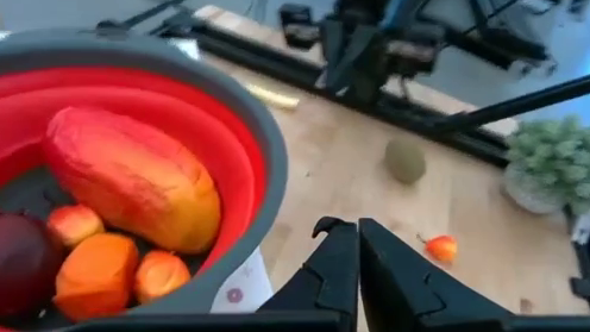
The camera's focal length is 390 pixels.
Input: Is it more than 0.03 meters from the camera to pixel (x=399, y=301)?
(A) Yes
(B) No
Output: A
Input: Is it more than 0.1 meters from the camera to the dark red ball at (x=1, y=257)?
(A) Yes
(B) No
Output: A
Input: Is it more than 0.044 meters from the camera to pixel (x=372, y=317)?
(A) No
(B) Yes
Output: B
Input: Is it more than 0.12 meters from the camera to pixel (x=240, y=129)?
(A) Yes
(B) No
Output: A
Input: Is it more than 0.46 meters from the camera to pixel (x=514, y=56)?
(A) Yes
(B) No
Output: A
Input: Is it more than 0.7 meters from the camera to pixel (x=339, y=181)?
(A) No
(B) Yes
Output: A
